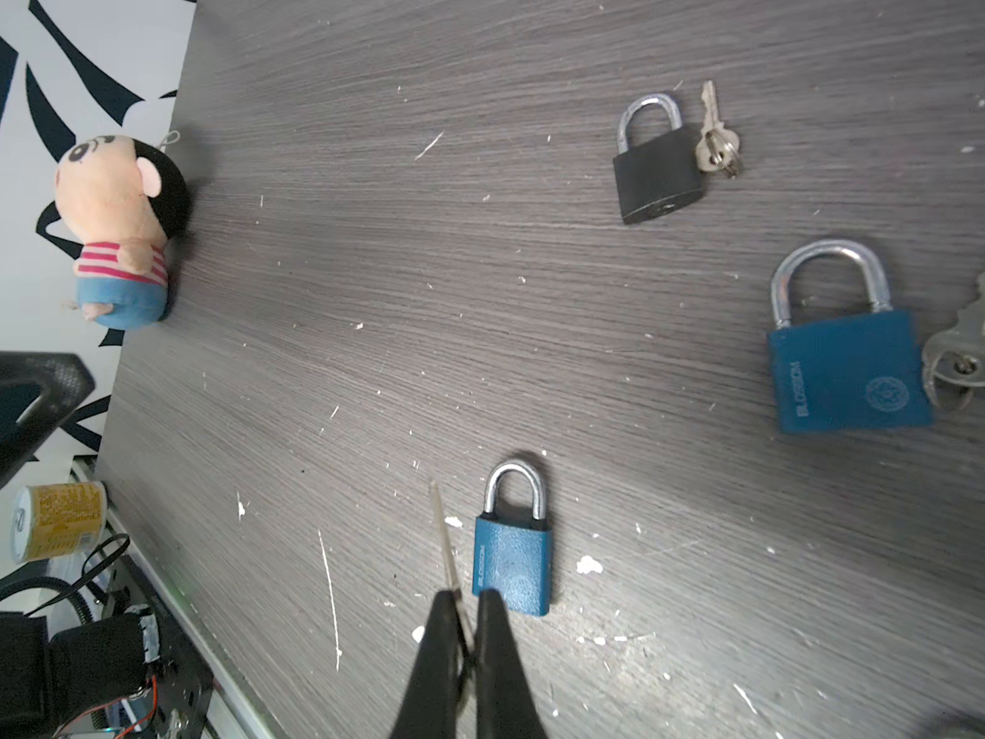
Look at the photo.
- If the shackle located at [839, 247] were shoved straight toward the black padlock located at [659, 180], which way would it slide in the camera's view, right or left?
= left
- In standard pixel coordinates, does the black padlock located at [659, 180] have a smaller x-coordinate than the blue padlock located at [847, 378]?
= yes
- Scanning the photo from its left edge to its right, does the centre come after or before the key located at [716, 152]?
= before
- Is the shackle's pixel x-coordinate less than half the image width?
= no
